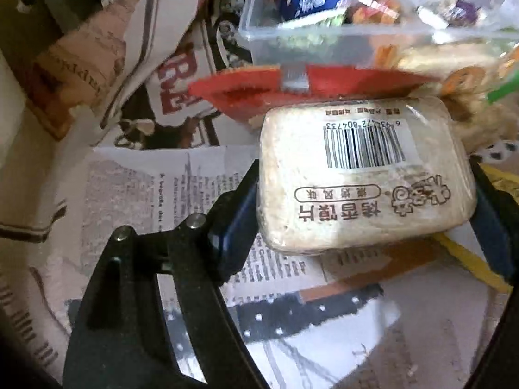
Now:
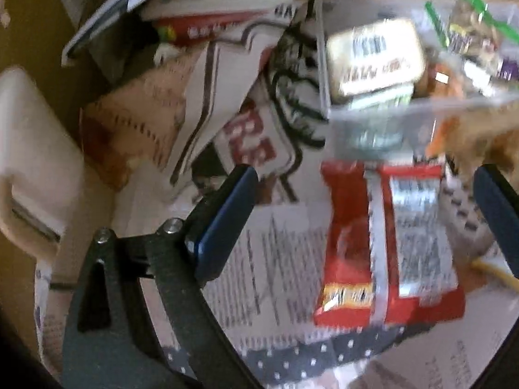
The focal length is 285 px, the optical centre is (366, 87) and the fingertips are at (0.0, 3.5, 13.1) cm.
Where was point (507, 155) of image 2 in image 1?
[463, 103]
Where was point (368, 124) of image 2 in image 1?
[295, 45]
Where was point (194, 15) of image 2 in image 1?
out of view
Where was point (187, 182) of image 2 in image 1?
[114, 124]
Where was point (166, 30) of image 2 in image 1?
out of view
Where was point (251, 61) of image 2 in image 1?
[190, 0]
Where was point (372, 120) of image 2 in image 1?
[300, 40]
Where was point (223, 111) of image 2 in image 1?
[159, 53]
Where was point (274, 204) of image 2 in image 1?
[192, 148]
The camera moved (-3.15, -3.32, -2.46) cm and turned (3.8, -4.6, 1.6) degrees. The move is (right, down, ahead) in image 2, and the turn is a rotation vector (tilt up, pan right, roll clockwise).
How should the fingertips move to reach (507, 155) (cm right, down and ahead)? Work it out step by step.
Same point in image 1: (463, 103)
Lens distortion: too large to triangulate
Estimated depth ≈ 20.4 cm
Right of the camera ≈ 11.4 cm
Down from the camera ≈ 5.5 cm
Offset = (right, down, depth) − fingertips = (11.4, 5.5, 20.4) − (0.0, 3.5, 13.1) = (11.4, 2.0, 7.3) cm
Between the fingers? no
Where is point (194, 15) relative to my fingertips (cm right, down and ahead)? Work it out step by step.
Same point in image 1: out of view, so can't triangulate
Estimated depth ≈ 25.1 cm
Right of the camera ≈ -17.9 cm
Down from the camera ≈ -7.5 cm
Offset = (right, down, depth) − fingertips = (-17.9, -7.5, 25.1) − (0.0, 3.5, 13.1) = (-17.9, -11.0, 12.0) cm
Between the fingers? no
